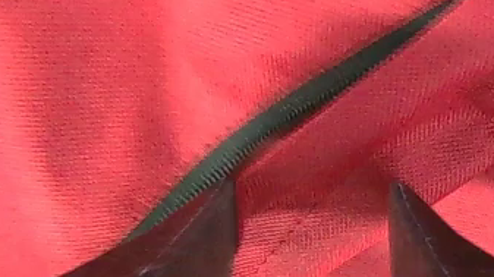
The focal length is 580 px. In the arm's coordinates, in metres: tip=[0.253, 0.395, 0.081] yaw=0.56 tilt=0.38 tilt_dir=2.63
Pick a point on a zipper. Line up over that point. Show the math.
Zipper: pixel (292, 113)
Going straight down, the gripper lands at: (312, 193)
Error right in the picture ≈ -0.006 m
Error up in the picture ≈ 0.021 m
Picture right, in the arm's axes = (cos(yaw), sin(yaw)) = (cos(0.56), sin(0.56)) = (0.847, 0.531)
Picture up, in the arm's axes = (-sin(yaw), cos(yaw)) = (-0.531, 0.847)
Move = error right × picture right + error up × picture up = -0.006 × (0.847, 0.531) + 0.021 × (-0.531, 0.847) = (-0.016, 0.015) m
Goal = tip + move = (0.253, 0.395) + (-0.016, 0.015) = (0.237, 0.410) m
Length of the move = √((-0.016)² + 0.015²) = 0.022 m
Already lined up (within 0.02 m)? 0.022 ≥ 0.02, so no
